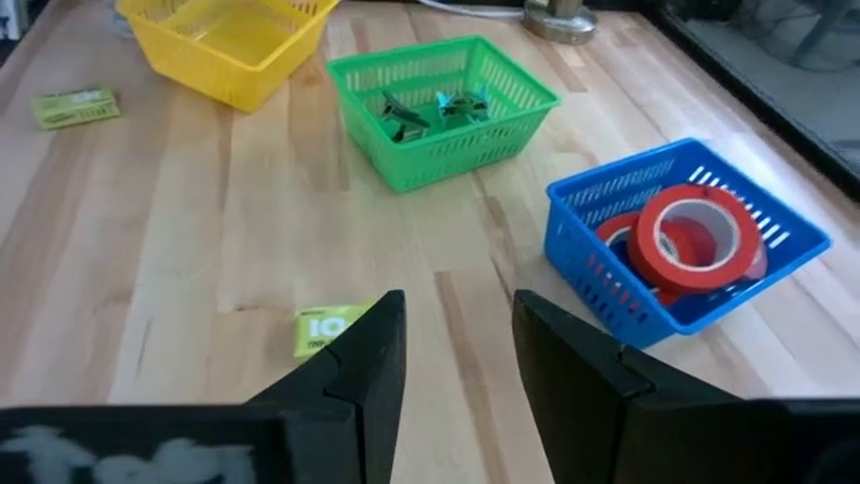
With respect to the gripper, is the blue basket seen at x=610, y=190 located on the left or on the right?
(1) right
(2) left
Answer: (1) right
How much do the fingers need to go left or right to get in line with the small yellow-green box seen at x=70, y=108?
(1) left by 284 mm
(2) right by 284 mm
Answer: (1) left by 284 mm
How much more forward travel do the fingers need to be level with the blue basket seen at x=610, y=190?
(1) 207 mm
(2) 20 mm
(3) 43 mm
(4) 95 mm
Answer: (1) 207 mm
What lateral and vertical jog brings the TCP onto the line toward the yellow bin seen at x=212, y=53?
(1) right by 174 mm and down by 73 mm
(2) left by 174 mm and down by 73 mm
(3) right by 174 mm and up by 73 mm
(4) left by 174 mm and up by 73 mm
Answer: (4) left by 174 mm and up by 73 mm
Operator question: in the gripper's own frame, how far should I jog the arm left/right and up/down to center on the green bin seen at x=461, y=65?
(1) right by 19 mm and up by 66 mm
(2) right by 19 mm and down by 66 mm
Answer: (1) right by 19 mm and up by 66 mm
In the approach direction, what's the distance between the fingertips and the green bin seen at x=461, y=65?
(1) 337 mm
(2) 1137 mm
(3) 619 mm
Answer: (1) 337 mm
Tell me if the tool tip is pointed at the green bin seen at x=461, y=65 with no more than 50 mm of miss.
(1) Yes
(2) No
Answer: (2) No
